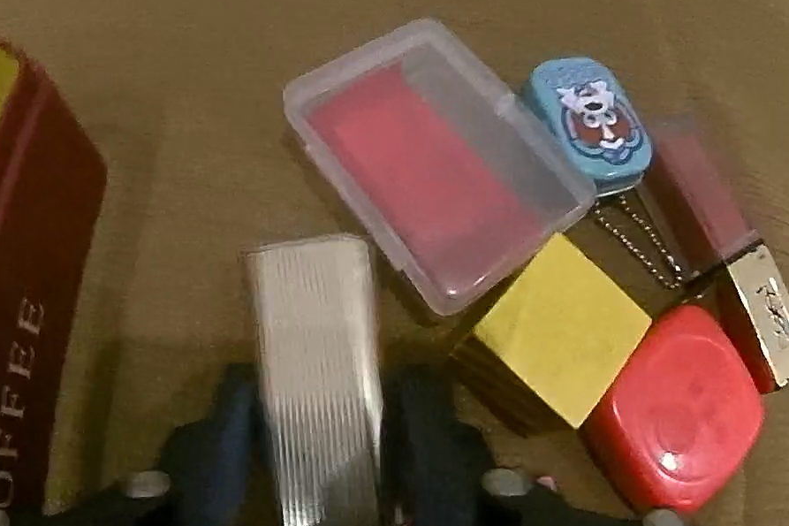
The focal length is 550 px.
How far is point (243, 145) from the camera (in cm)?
14.9
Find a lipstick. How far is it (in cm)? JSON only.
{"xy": [738, 260], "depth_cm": 12.0}
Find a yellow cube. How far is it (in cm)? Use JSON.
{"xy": [561, 339], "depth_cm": 10.1}
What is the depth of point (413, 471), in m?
0.09
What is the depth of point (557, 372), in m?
0.10
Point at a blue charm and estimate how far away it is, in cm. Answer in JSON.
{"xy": [587, 123], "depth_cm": 13.1}
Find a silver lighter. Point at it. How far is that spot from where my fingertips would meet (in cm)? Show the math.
Where the fingertips would meet: pixel (328, 381), depth ≈ 13.1 cm
Silver lighter: pixel (321, 400), depth ≈ 10.5 cm
Forward = object depth - fingertip depth = 10.5 - 13.1 = -2.6 cm
Right of the fingertips ≈ -0.1 cm
Down from the fingertips ≈ -0.3 cm
Distance = √(forward² + right² + down²) = √((-2.6)² + (-0.1)² + (-0.3)²) = 2.6 cm
